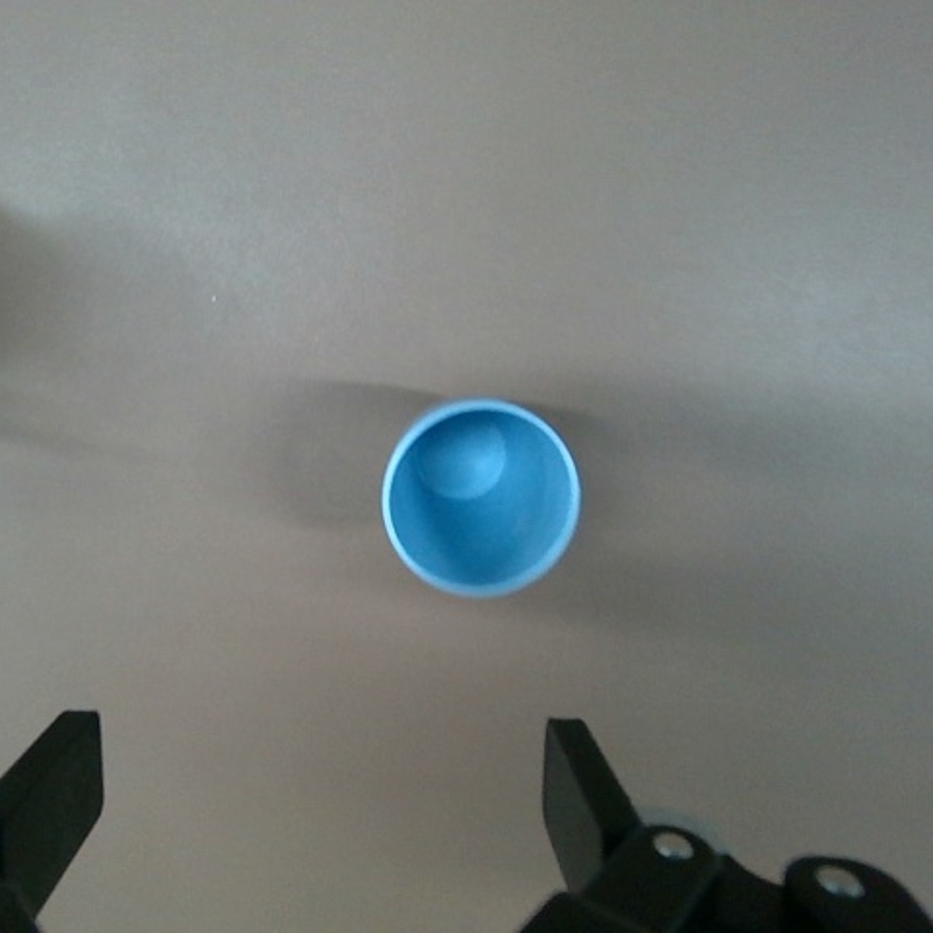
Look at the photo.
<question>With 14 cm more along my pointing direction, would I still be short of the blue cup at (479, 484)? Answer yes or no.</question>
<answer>yes</answer>
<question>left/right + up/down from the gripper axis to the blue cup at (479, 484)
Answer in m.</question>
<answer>right: 0.068 m, up: 0.035 m</answer>
